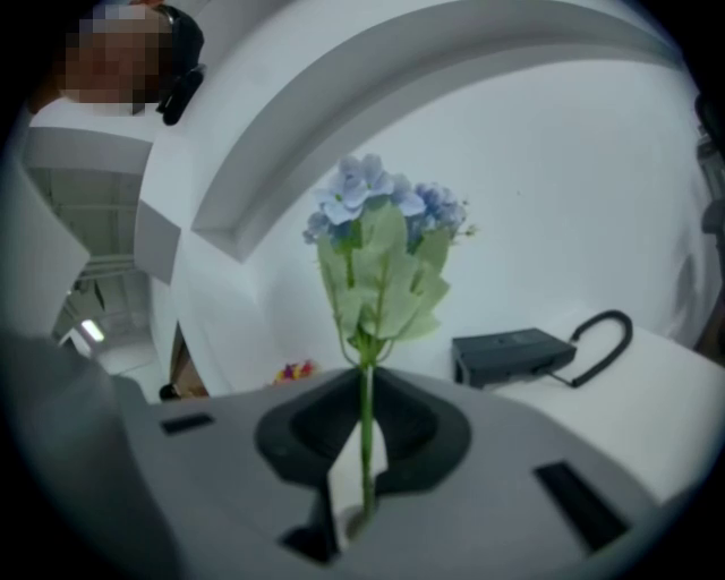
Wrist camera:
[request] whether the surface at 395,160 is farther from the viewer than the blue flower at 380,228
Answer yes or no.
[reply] yes
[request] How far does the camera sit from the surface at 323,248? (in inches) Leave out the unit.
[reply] 4.1
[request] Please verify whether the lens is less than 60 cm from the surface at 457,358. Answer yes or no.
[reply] yes
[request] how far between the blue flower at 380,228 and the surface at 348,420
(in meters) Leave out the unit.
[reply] 0.115
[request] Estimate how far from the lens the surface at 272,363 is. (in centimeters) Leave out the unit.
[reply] 46.6
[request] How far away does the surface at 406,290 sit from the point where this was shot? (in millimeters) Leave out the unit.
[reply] 103
